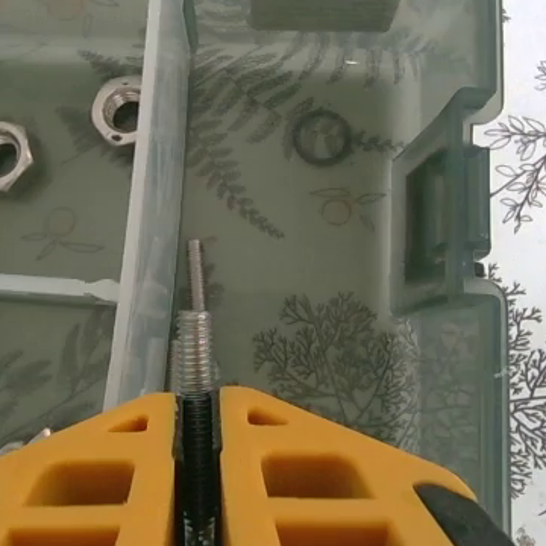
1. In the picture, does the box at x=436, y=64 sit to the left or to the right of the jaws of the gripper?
right
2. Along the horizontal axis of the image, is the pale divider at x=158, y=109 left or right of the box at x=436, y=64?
left
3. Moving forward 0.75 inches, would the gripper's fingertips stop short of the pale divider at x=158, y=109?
yes
